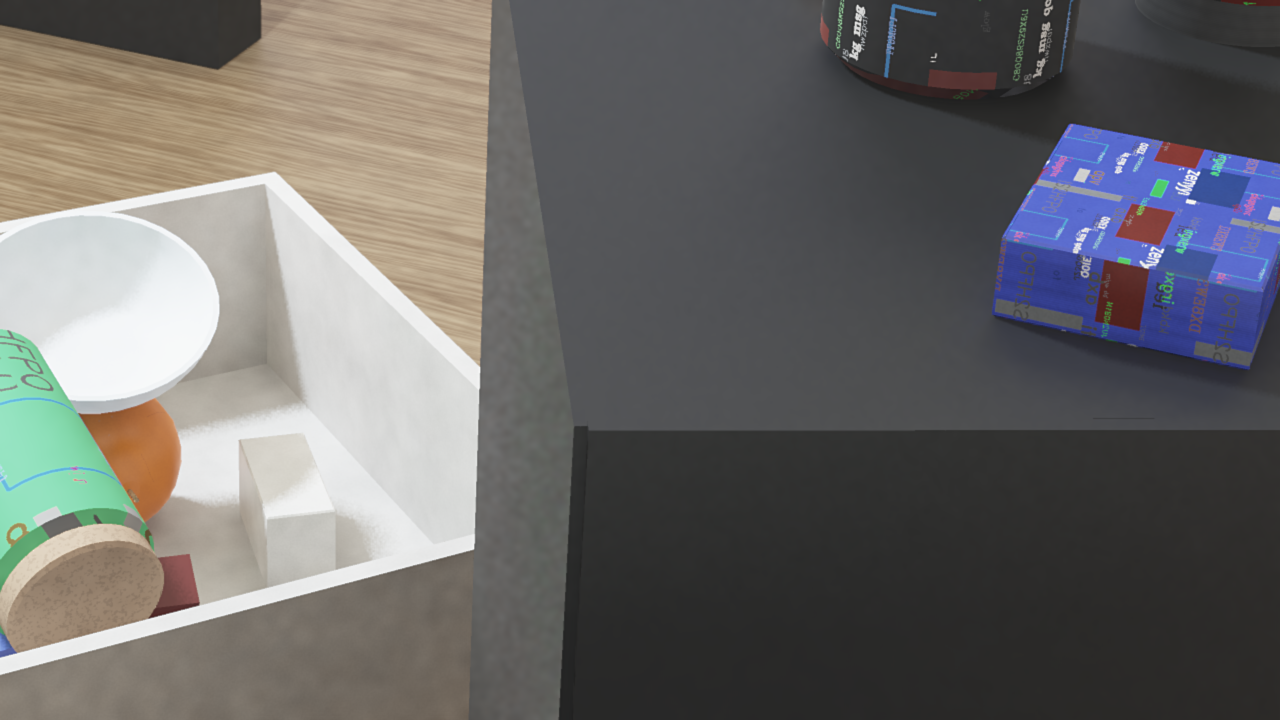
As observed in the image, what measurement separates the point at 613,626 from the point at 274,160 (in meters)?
3.35

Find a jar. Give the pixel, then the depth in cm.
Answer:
(62,517), 117.0 cm

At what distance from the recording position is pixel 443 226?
12.604 feet

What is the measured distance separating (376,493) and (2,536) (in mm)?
338

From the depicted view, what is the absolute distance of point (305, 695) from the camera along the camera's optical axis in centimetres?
121.2

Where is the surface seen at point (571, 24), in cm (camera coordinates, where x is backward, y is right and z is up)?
(-91.7, -2.3, 11.3)

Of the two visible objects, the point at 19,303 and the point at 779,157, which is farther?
the point at 19,303

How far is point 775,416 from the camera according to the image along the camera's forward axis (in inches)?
27.26

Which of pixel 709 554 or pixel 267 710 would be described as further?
pixel 267 710

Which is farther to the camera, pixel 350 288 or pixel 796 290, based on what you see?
pixel 350 288

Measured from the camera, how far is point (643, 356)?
716 mm

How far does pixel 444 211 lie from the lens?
3.88 meters

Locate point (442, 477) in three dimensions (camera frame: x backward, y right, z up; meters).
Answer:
(-1.413, -0.102, -0.061)

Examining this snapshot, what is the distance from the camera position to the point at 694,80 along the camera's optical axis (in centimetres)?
88.1

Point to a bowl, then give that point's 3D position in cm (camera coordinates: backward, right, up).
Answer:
(107, 304), at (-143.4, -28.0, 2.9)

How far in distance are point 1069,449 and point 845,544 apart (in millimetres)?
62

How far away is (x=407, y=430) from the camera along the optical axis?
4.726ft

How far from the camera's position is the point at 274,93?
13.828ft

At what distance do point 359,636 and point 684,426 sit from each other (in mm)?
556
